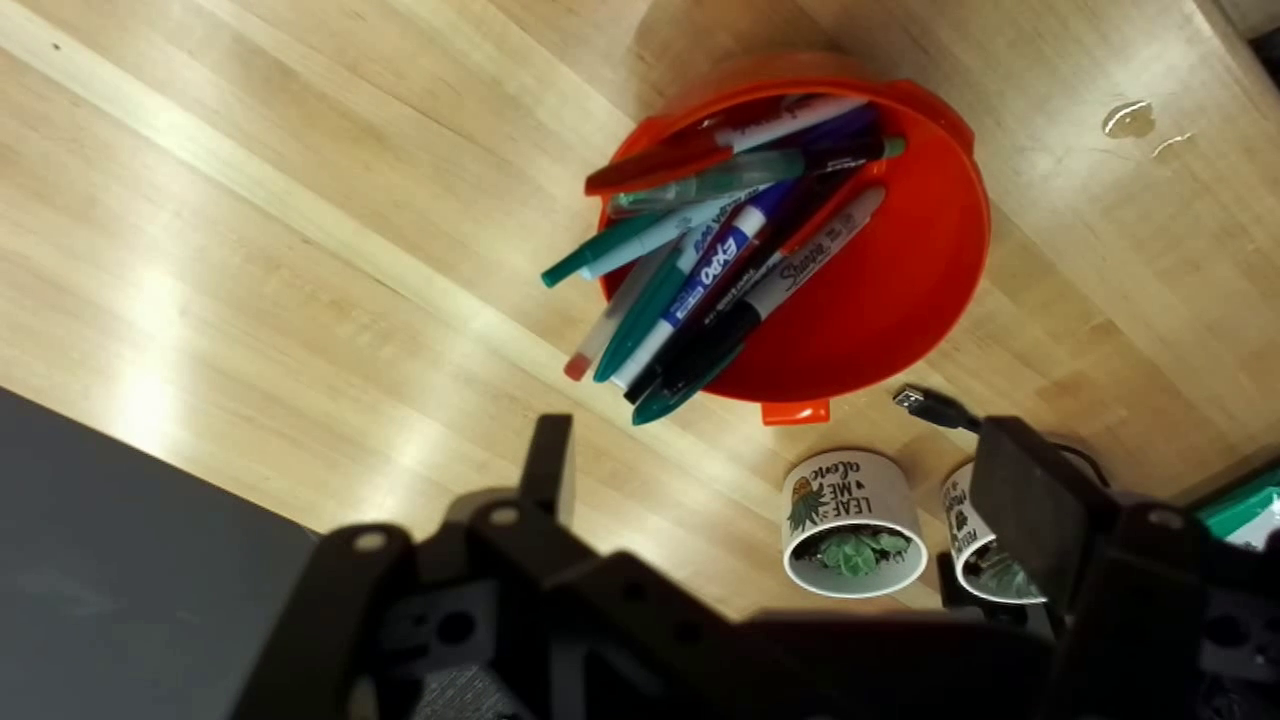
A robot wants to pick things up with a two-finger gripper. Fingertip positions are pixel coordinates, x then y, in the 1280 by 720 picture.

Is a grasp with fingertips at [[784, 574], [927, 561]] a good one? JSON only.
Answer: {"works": false, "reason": "slips"}

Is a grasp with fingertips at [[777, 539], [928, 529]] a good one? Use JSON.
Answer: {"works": true}

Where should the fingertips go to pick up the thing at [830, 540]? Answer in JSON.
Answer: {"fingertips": [[773, 521], [926, 508]]}

